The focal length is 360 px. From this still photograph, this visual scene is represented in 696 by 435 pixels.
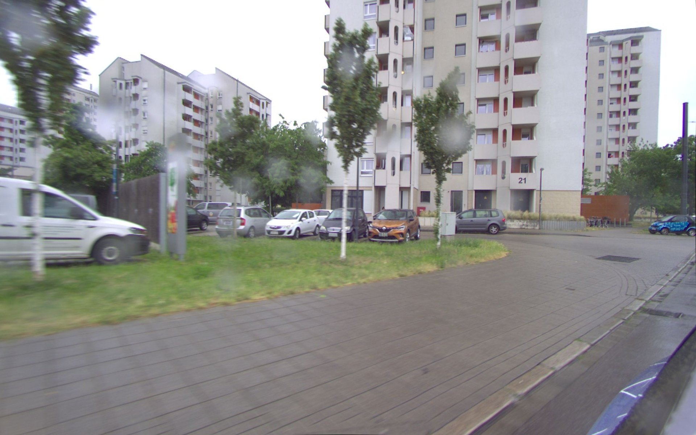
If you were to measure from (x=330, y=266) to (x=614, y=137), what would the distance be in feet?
287

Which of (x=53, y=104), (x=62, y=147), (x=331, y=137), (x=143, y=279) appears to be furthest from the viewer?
(x=62, y=147)

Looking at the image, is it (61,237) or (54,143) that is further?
(54,143)

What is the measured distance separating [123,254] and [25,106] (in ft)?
11.5

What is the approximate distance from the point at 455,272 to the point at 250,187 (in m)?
30.1

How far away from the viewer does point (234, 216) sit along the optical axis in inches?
633

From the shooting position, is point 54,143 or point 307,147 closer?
point 54,143

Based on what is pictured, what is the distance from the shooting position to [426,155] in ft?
36.9

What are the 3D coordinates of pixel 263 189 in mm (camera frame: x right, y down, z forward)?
(-7008, -2029, 31522)

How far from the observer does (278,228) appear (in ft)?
57.5

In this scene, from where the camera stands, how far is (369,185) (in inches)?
1228

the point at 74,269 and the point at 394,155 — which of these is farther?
the point at 394,155

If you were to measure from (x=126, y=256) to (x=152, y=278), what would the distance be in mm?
2328

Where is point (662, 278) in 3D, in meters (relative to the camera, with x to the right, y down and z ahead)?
(7.52, 1.47, 8.49)

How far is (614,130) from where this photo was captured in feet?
238

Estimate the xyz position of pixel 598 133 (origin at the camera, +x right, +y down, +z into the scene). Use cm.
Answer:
(5241, -1582, 7400)

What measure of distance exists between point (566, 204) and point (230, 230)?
28223mm

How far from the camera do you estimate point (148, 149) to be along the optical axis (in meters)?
58.9

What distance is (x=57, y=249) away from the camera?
7.32m

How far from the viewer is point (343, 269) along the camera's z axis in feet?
25.0

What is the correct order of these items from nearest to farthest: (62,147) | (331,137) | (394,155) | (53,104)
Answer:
(53,104) → (331,137) → (62,147) → (394,155)

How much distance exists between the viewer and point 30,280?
5263 mm

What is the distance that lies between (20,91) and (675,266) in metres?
15.6
